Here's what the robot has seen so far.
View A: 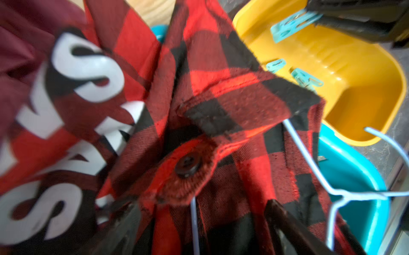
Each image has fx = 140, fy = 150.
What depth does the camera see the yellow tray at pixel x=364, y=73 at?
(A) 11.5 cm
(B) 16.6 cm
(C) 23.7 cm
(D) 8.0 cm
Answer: (C) 23.7 cm
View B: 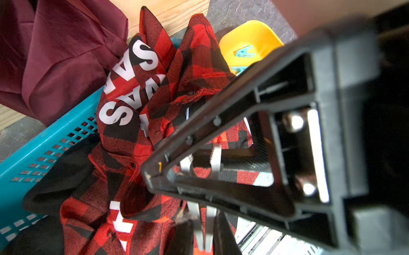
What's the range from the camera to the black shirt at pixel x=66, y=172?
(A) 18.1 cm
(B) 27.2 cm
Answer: (A) 18.1 cm
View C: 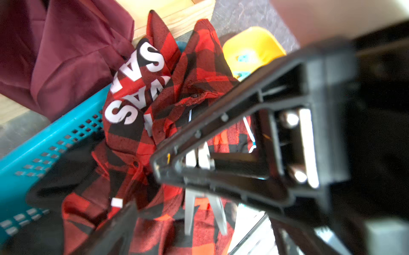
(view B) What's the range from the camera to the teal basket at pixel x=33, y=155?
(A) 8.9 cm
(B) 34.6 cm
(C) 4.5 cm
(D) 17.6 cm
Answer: (D) 17.6 cm
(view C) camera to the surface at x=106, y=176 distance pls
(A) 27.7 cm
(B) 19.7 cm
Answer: (B) 19.7 cm
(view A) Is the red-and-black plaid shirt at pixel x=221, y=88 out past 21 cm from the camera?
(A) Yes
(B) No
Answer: (B) No
